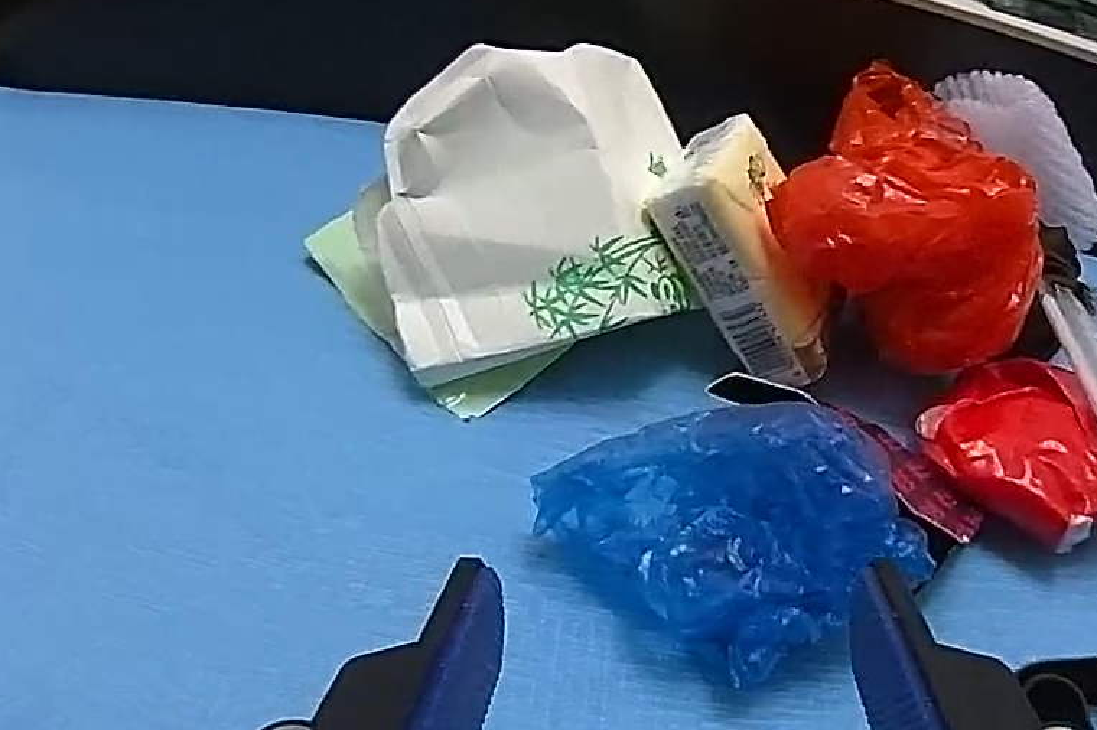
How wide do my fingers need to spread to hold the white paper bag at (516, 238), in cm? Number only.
9.6
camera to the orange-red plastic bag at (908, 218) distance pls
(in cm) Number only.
24.0
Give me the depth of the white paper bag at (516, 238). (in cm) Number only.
24.8
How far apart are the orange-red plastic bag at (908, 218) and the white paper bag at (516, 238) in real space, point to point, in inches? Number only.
4.3
